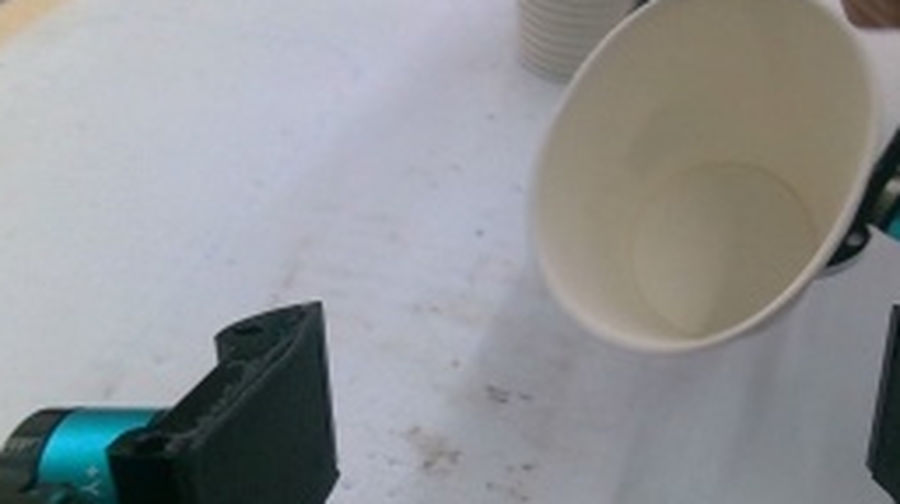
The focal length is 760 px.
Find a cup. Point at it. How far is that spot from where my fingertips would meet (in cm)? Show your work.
Where the fingertips would meet: pixel (600, 392), depth ≈ 11.4 cm
Cup: pixel (705, 159), depth ≈ 21.0 cm
Ahead = object depth − fingertip depth = 21.0 − 11.4 = 9.6 cm
Right of the fingertips ≈ 3.7 cm
Down from the fingertips ≈ -5.8 cm
Total distance = √(ahead² + right² + down²) = √(9.6² + 3.7² + (-5.8)²) = 11.8 cm
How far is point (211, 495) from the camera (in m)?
0.072
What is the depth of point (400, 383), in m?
0.271
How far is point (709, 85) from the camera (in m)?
0.202
